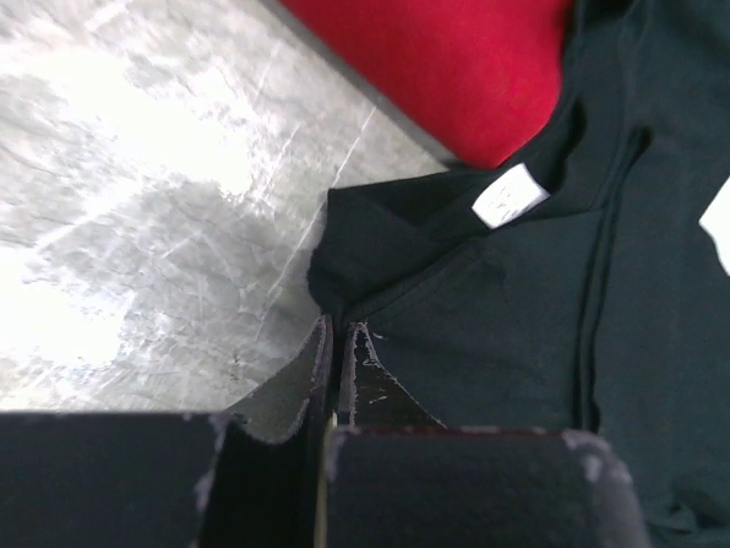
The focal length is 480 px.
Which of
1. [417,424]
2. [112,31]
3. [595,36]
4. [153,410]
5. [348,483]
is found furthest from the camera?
[595,36]

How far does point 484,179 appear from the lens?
0.204 meters

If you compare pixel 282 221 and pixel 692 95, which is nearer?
pixel 282 221

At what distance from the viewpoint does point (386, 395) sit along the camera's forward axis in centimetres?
8.8

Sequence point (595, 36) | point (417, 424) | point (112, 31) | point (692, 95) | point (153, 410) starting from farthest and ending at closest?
point (692, 95) > point (595, 36) > point (153, 410) > point (112, 31) > point (417, 424)

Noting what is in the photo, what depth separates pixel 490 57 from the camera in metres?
0.163

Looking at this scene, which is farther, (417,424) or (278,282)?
(278,282)

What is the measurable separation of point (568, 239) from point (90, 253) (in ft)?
0.662

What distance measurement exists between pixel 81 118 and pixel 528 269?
18.7 centimetres

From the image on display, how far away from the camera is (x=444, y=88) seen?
0.167m

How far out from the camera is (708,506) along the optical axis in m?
0.278

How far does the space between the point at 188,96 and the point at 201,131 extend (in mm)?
13

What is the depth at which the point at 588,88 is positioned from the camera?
0.715 ft

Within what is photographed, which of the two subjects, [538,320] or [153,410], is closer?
[153,410]

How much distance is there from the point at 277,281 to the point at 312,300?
1.7cm

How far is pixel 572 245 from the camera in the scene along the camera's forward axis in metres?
0.229

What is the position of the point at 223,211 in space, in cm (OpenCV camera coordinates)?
(-5.2, -2.3, 17.6)

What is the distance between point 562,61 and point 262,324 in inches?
5.99

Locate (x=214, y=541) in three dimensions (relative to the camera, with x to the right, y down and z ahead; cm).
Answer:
(-1.2, 2.1, 3.7)

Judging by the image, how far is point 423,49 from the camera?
0.525ft

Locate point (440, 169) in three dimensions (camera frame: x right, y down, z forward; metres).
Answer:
(0.032, -0.044, 0.205)

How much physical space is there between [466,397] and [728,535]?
0.203 metres

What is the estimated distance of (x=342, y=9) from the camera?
15.7 cm
